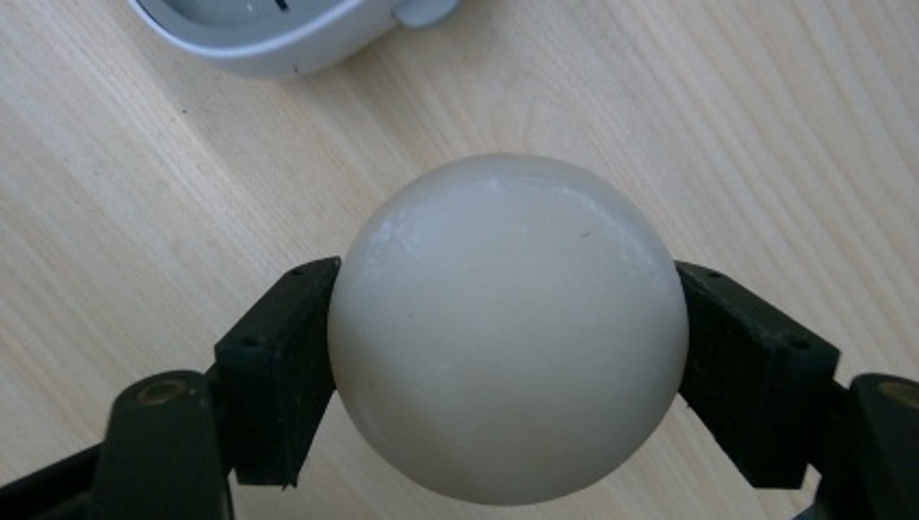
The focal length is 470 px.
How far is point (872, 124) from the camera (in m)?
0.188
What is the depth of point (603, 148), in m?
0.181
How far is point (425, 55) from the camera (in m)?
0.172
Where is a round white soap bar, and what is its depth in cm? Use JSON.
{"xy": [508, 330], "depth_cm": 7.6}
